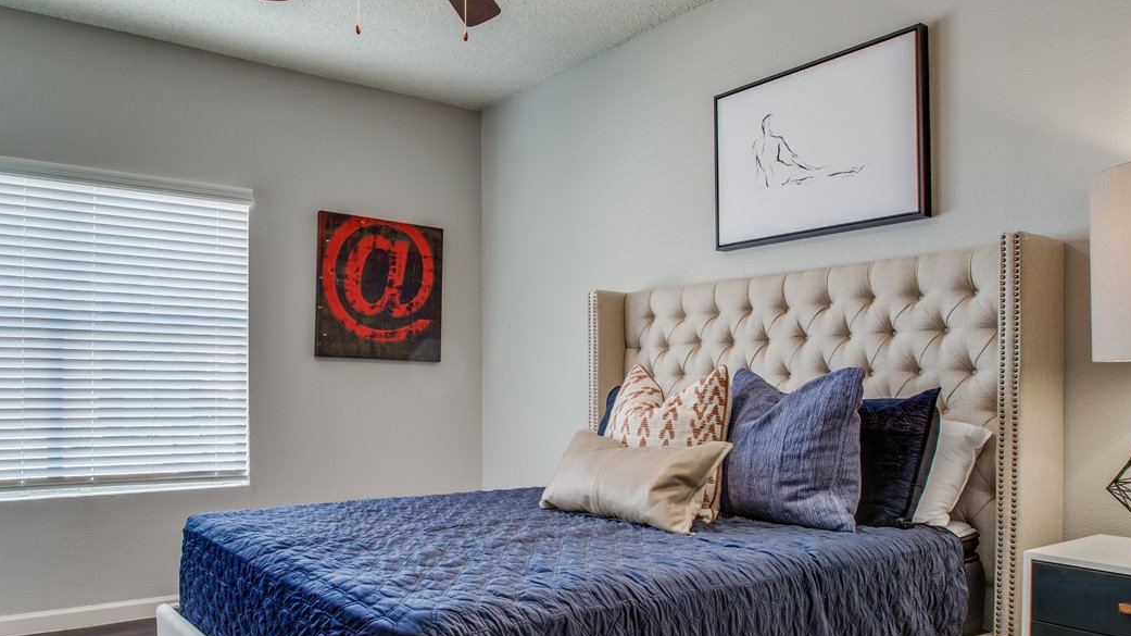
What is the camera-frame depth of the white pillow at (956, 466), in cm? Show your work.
Opposite edges: (967, 422), (936, 526)
Actual size parallel to the image plane ≈ 30.7 cm
Size in pixels = √((967 - 936)² + (526 - 422)²) = 109 px
Focal length ≈ 830 px
Depth = focal length · actual size / size in pixels = 830 · 30.7 / 109 = 233.8 cm
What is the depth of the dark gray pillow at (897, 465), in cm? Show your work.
Opposite edges: (900, 398), (895, 527)
Actual size parallel to the image plane ≈ 36.8 cm
Size in pixels = √((900 - 895)² + (527 - 398)²) = 129 px
Depth = focal length · actual size / size in pixels = 830 · 36.8 / 129 = 236.8 cm
